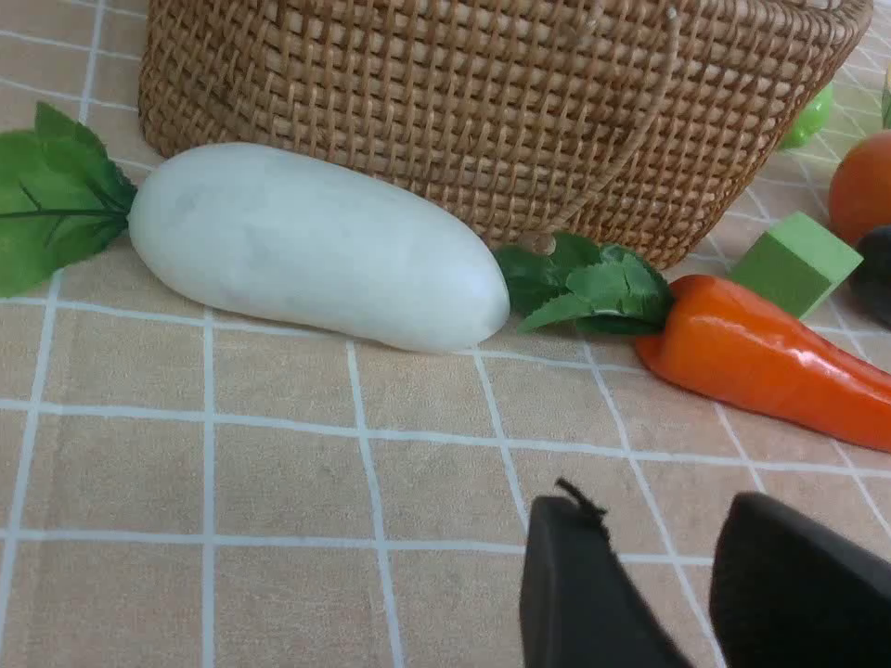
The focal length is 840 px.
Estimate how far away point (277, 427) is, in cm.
26.7
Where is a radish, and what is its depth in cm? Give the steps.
Location: (315, 247)
Edges: (304, 324), (344, 167)
Span in the image = √((344 − 304)² + (324 − 167)²) = 162 px
Physical span ≈ 5.5 cm
Depth = focal length × physical span ÷ span in the image = 840 × 5.5 ÷ 162 = 28.5 cm
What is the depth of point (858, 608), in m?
0.09
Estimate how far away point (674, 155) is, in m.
0.30
